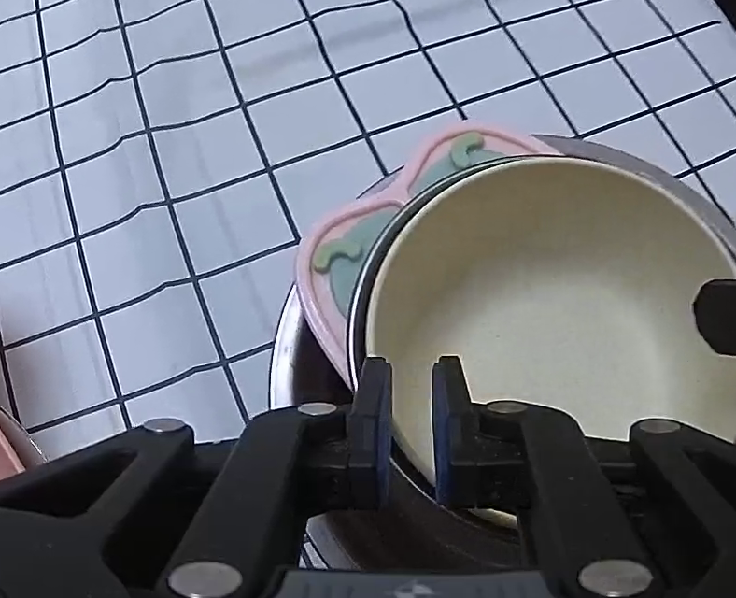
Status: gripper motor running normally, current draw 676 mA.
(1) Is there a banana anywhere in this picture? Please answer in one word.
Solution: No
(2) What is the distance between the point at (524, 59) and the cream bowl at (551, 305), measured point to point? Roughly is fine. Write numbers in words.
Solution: Sixteen centimetres.
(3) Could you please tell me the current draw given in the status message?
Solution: 676 mA
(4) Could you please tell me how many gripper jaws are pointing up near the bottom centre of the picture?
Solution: There are two gripper jaws.
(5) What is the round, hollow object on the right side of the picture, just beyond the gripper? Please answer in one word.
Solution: Bowl
